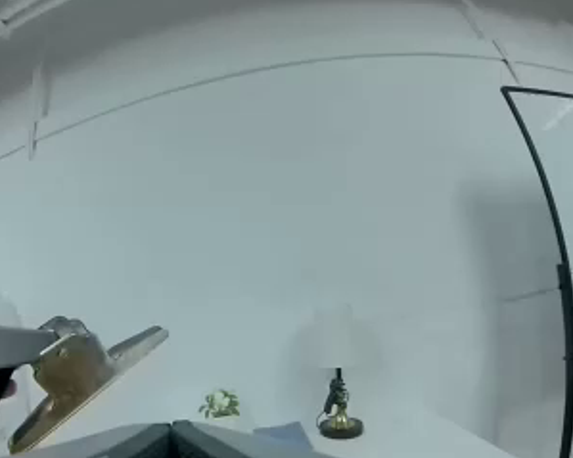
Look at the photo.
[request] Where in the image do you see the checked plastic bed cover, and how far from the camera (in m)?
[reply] Can't see any checked plastic bed cover.
[request] Any table in view? Reply YES or NO.
[reply] YES.
